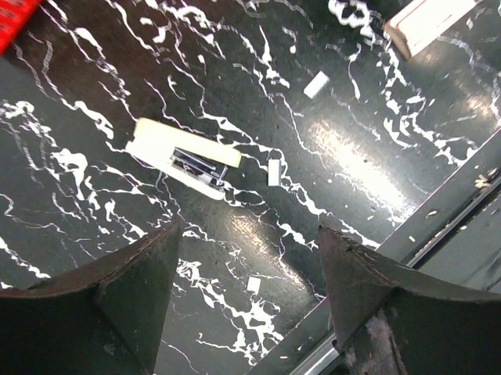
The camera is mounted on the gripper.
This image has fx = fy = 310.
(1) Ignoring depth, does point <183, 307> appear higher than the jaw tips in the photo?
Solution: no
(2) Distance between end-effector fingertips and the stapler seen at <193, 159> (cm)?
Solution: 16.2
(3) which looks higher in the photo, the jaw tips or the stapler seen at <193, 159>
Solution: the stapler seen at <193, 159>
